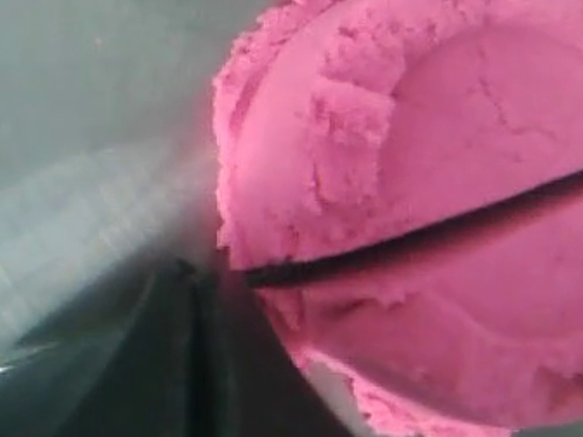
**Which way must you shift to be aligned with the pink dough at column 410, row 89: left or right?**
right

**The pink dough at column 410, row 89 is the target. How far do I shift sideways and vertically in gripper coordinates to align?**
right: 3.0 centimeters; up: 3.1 centimeters

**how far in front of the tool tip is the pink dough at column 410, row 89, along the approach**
1.5 centimeters

